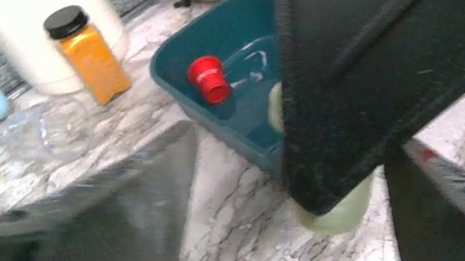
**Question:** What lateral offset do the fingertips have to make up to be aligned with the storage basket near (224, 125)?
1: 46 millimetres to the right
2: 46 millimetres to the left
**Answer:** 2: 46 millimetres to the left

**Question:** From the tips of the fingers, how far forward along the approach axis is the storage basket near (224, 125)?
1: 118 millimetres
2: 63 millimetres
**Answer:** 1: 118 millimetres

